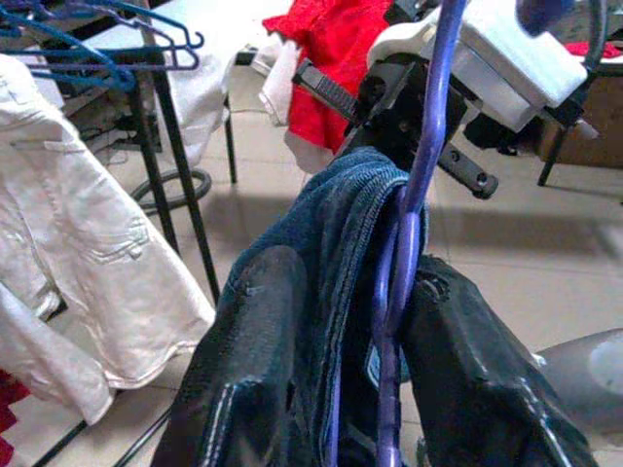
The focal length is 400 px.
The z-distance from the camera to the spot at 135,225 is 54.8 centimeters.
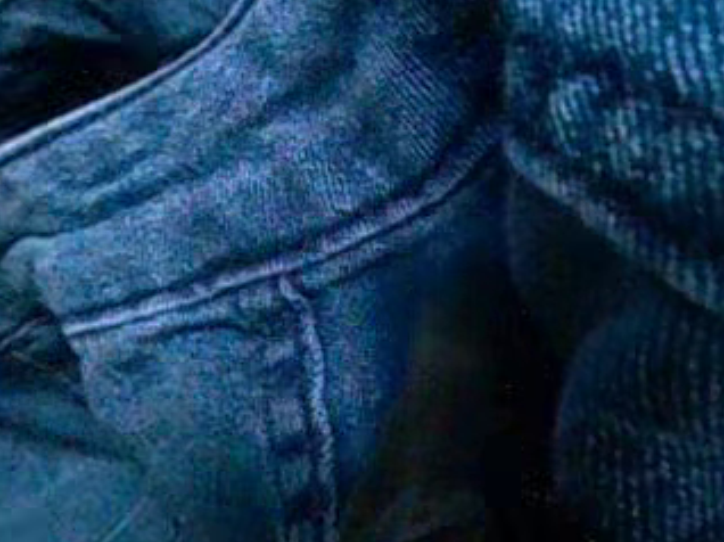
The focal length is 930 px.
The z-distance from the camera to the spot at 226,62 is 10.0 centimeters.
